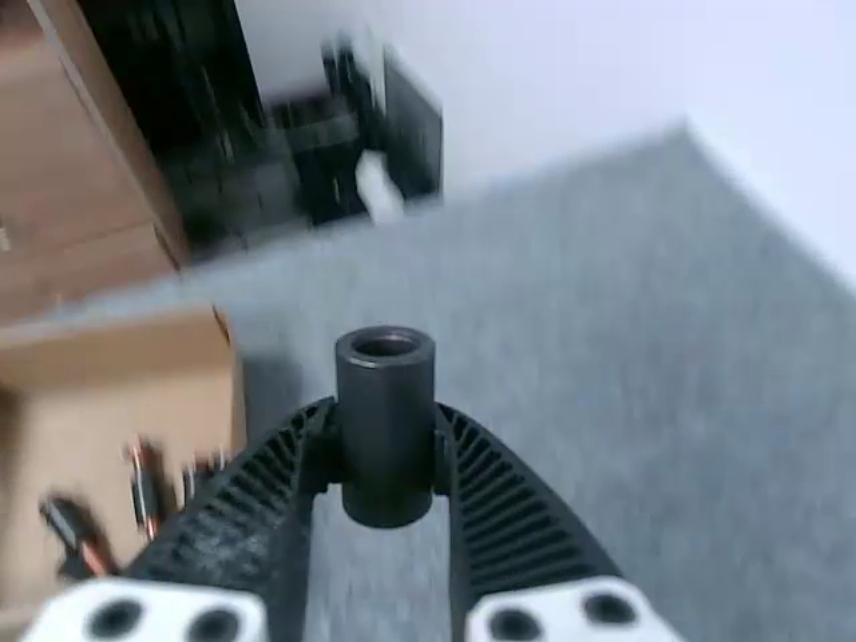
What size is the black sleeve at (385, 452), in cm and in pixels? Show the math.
Actual span: about 4.2 cm
Endpoints: (385, 325), (385, 527)
Span in the image = 527 - 325 = 202 px
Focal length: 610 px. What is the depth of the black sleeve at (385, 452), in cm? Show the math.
Depth = focal length * actual span / span in the image = 610 * 4.2 / 202 = 12.7 cm
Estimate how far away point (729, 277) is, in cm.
45.5
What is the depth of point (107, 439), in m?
0.415
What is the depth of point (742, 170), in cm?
49.4
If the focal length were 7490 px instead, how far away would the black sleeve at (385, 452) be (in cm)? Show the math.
Depth = focal length * actual span / span in the image = 7490 * 4.2 / 202 = 155.7 cm
